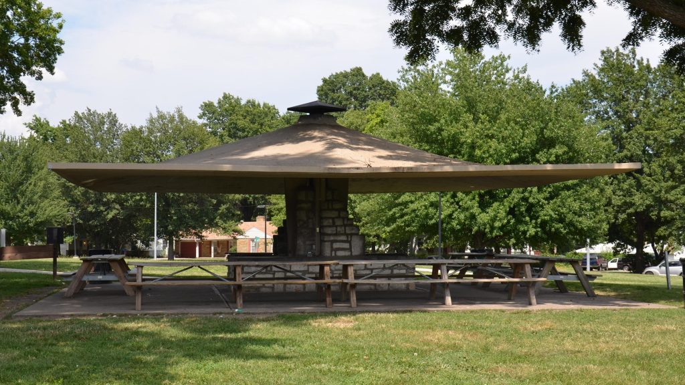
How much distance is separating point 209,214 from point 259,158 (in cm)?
4167

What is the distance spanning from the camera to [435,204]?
80.4 ft

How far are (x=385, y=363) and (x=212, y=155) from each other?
305 inches

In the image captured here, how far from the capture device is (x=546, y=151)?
2425 centimetres

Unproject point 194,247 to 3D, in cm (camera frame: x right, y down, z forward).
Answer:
(-1546, 579, 7362)

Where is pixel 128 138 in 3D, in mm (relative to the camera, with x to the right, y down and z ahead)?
(-16236, -4141, 53344)

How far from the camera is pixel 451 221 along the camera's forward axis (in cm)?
2423

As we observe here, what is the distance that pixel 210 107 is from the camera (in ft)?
230

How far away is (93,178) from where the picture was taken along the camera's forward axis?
498 inches

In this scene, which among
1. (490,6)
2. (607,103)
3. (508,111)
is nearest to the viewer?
(490,6)

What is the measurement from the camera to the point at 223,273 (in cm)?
2525

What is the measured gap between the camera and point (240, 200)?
69.5 meters

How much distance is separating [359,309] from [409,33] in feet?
14.1

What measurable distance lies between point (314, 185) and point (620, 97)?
30608 mm

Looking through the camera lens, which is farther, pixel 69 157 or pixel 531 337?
pixel 69 157

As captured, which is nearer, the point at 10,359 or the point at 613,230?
the point at 10,359

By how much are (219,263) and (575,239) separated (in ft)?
62.3

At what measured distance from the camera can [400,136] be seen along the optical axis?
93.2 feet

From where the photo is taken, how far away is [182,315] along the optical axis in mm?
9805

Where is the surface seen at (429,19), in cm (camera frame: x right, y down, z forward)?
(133, -264, 1073)

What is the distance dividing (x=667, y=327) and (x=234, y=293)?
7174 mm

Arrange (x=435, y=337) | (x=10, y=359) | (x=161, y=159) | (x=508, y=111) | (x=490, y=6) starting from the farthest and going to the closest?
(x=161, y=159), (x=508, y=111), (x=490, y=6), (x=435, y=337), (x=10, y=359)

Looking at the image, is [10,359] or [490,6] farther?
[490,6]
